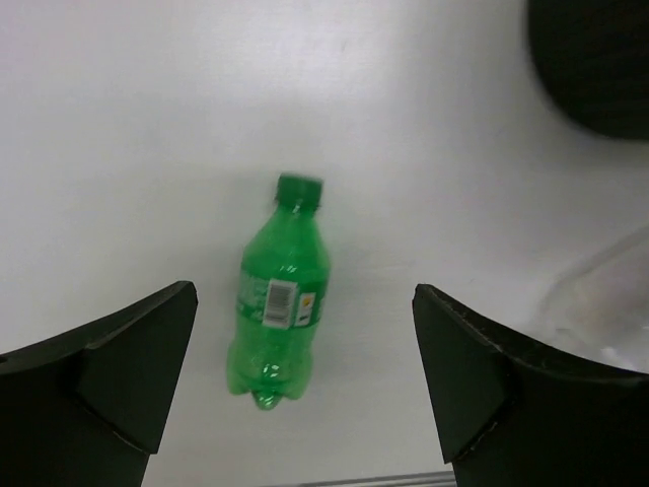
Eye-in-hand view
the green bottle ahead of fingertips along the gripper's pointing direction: 6.2 centimetres
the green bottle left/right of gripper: left
